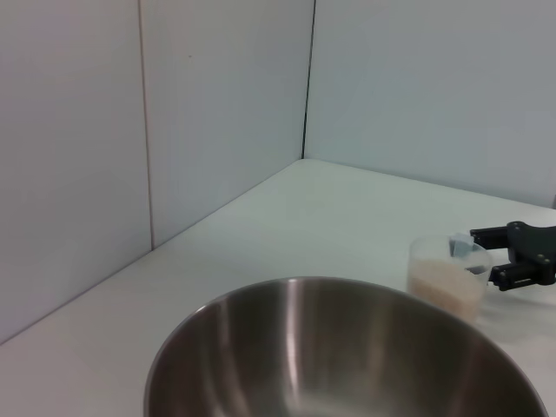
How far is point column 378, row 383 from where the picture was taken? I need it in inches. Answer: Maybe 15.4 in.
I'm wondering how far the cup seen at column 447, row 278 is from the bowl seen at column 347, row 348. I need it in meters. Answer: roughly 0.126 m
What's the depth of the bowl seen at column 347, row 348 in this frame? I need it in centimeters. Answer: About 40.1 cm.
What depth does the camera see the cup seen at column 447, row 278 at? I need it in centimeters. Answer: 46.7 cm from the camera.
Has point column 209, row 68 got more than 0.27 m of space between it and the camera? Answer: Yes
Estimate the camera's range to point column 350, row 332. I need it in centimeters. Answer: About 40.0 cm.
